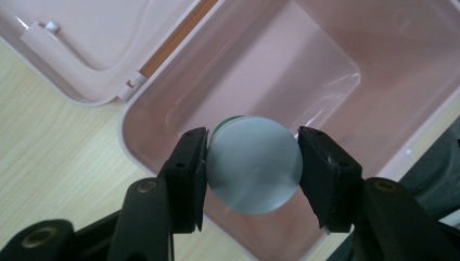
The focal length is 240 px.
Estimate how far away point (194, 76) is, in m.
0.27
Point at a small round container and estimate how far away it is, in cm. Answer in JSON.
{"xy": [254, 154], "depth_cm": 9.3}
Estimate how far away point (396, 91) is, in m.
0.21
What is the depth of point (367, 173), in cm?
17.2
